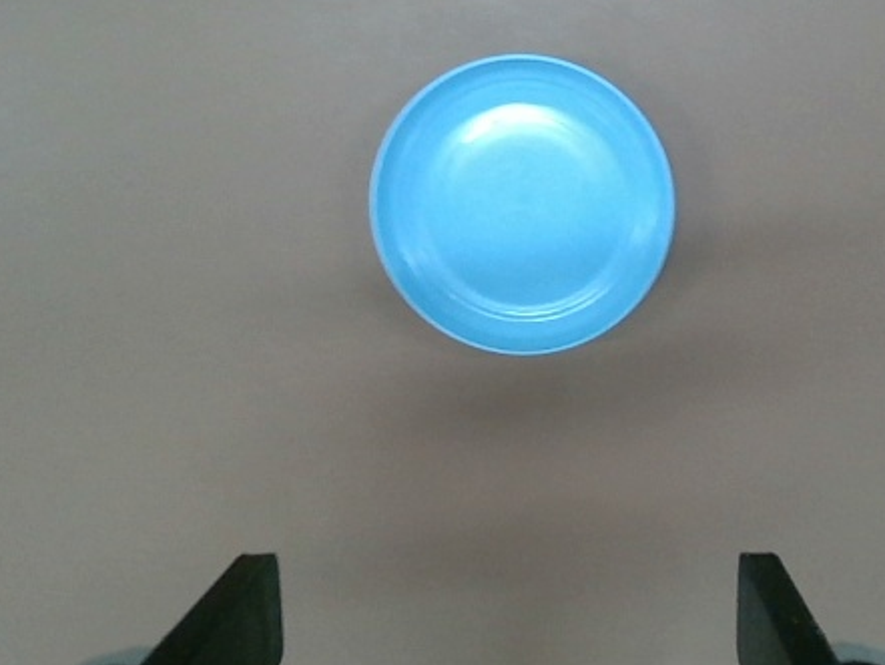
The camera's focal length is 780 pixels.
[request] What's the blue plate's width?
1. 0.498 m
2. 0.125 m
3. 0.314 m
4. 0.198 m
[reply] 4.
